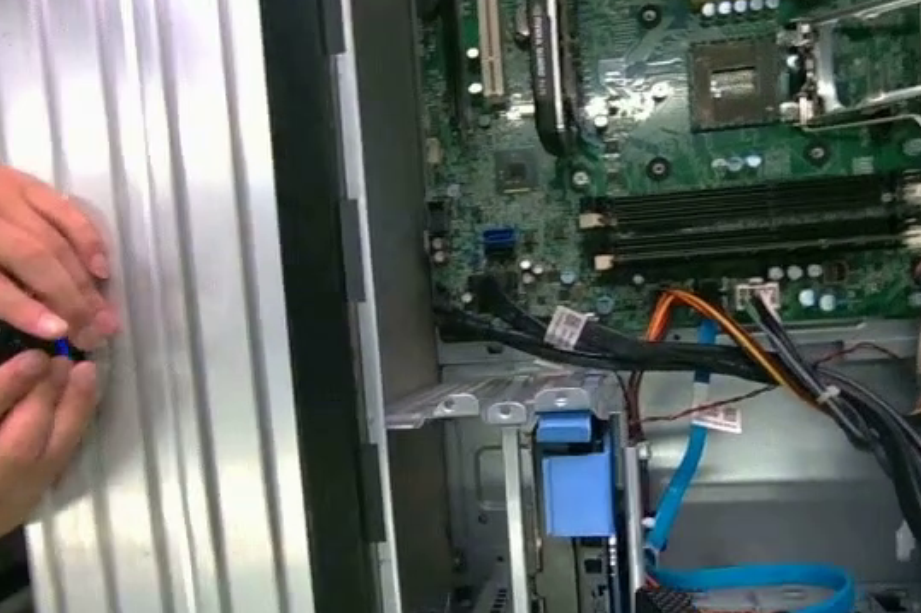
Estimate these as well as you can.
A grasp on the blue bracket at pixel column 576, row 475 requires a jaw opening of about 2 cm.
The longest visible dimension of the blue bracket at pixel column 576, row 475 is 4 cm.
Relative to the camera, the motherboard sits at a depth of 34 cm.
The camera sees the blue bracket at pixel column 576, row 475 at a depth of 22 cm.
